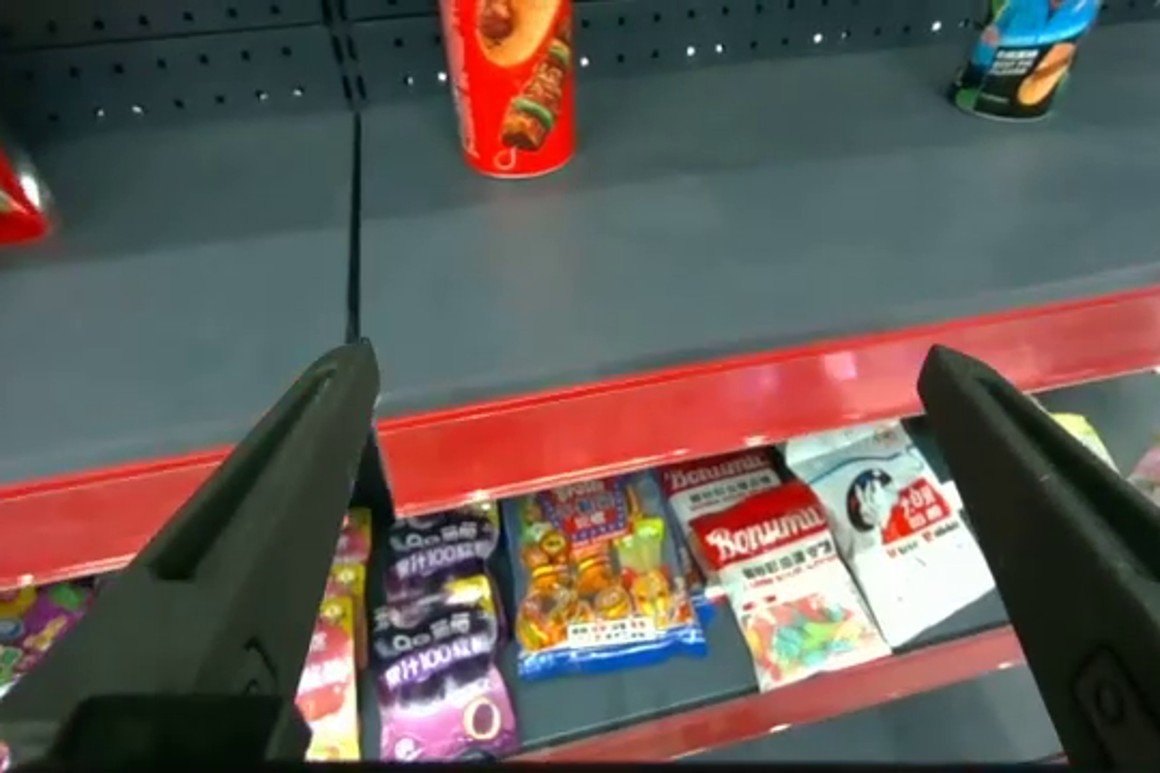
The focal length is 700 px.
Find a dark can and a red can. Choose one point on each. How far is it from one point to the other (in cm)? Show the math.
Dark can: at (1010, 82), depth ~ 41.6 cm
Red can: at (508, 35), depth ~ 33.5 cm
Gap in the image plane ~ 29.2 cm
Depth gap = 41.6 - 33.5 = 8.1 cm
Straight-line distance = sqrt(gap in the image plane**2 + depth gap**2) = sqrt(29.2**2 + 8.1**2) = 30.3 cm
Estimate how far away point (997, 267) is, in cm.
32.1
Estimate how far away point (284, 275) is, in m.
0.331
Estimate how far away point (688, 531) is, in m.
0.661
